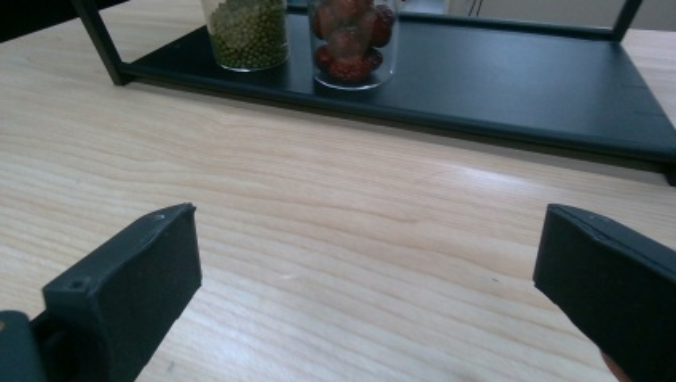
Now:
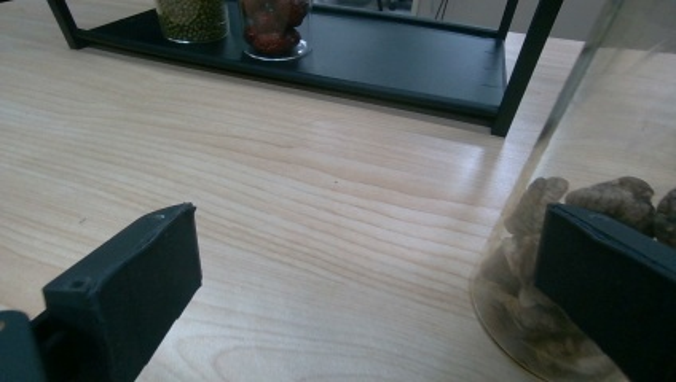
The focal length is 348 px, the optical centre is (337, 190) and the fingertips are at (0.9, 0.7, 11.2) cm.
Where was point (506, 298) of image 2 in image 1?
out of view
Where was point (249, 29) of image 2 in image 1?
[324, 53]
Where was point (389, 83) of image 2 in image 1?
[507, 116]
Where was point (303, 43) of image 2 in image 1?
[387, 66]
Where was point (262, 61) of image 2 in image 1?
[339, 90]
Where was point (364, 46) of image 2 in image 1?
[457, 64]
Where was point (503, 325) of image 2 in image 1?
out of view
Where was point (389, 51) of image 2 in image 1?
[488, 68]
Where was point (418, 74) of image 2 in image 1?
[533, 98]
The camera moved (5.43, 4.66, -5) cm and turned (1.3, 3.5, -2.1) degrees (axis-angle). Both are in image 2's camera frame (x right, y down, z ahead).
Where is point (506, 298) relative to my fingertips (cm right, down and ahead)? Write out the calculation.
Match in image 1: out of view, so can't triangulate
Estimated depth ≈ 11.8 cm
Right of the camera = (x − centre x) × depth / focal length = (506 − 337) × 11.8 / 348 = 5.7 cm
Down from the camera = (y − centre y) × depth / focal length = (298 − 190) × 11.8 / 348 = 3.7 cm
From the fingertips = (right, down, depth) − fingertips = (5.7, 3.7, 11.8) − (0.9, 0.7, 11.2) = (4.8, 3.0, 0.6) cm
Would closing now pinch that exact spot? no
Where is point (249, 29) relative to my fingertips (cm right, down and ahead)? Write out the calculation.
Match in image 1: (324, 53)
Lens distortion: small
Without the rotation = (324, 53) rotated by (-1.3, -3.5, 2.1) degrees = (308, 61)
Parallax in x = 308 − 249 = 59 px
Pixels from centre = 308 − 337 = -29 px
Depth = (focal length × move right − pixels from centre × move ahead) / parallax = (348 × 5.43 − (-29) × (-5)) / 59 = (1889.64 − 145) / 59 = 1744.64 / 59 = 29.6 cm
Right of the camera ≈ -7.5 cm
Down from the camera ≈ -13.8 cm
From the fingertips = (right, down, depth) − fingertips = (-7.5, -13.8, 29.6) − (0.9, 0.7, 11.2) = (-8.4, -14.5, 18.4) cm
Would closing now pinch that exact spot? no
